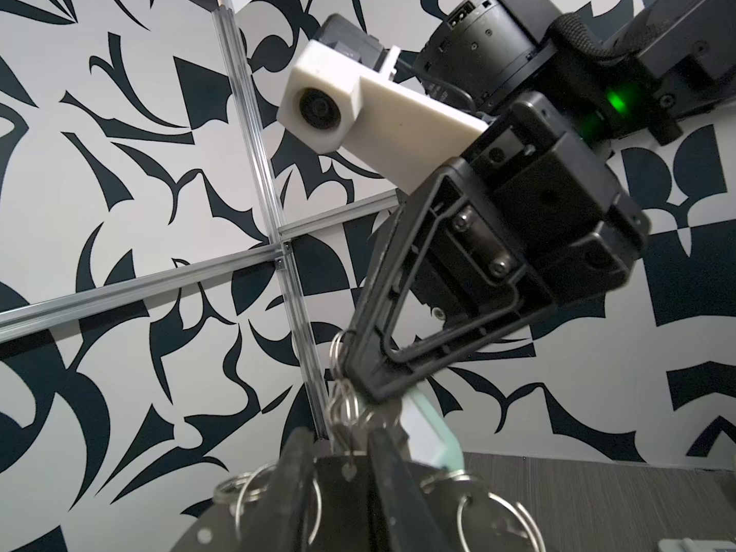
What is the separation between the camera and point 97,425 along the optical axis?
1.445 feet

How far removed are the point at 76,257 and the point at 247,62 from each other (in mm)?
554

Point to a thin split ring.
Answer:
(343, 408)

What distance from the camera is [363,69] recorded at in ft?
0.442

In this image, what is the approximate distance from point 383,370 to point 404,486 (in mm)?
39

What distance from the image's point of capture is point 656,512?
0.469 meters

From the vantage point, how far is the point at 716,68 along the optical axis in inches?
6.36

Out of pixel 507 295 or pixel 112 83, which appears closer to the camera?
pixel 507 295

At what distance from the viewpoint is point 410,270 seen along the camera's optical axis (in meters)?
0.121

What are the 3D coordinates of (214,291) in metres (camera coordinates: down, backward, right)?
(0.027, -0.633, -0.292)

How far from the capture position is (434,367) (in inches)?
4.55

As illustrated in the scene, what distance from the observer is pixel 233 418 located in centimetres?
63.5

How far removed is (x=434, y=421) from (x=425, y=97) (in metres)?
0.116

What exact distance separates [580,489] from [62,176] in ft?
2.679

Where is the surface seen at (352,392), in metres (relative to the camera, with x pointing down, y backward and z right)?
(0.033, -0.108, -0.005)

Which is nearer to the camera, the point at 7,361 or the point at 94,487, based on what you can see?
the point at 7,361

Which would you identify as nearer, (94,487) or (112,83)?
(94,487)

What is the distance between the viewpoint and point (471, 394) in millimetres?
695
